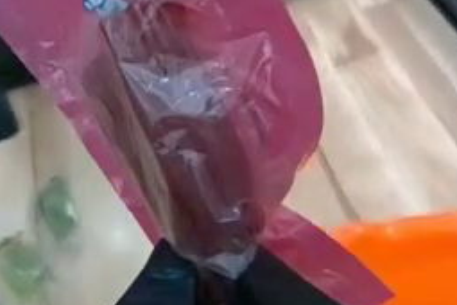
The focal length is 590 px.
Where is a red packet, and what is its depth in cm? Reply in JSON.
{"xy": [135, 8], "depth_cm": 10.4}
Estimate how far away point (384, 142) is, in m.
0.406
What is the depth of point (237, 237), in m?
0.099
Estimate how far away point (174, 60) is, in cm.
10.5
